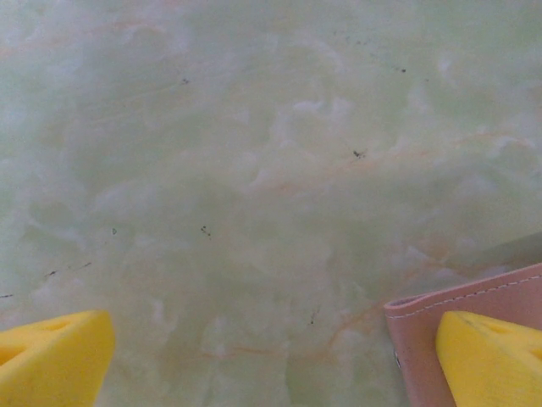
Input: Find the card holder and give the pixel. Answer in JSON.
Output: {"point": [474, 295]}
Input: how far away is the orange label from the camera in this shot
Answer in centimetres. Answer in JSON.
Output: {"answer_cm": null}
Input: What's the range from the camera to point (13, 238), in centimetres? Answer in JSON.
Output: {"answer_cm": 10.6}
